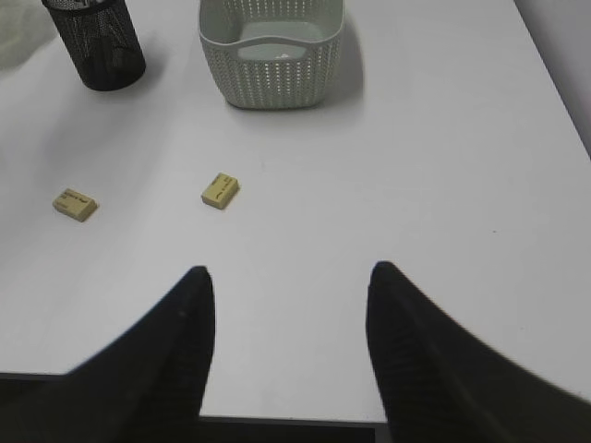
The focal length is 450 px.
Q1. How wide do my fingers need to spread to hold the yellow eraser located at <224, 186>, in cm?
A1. My estimate is 3.2 cm.

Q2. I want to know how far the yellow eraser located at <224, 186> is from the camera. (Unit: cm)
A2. I'd say 41.3 cm.

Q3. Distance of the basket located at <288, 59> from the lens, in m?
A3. Depth: 0.430 m.

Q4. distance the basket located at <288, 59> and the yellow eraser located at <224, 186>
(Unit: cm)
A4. I'd say 13.5 cm.

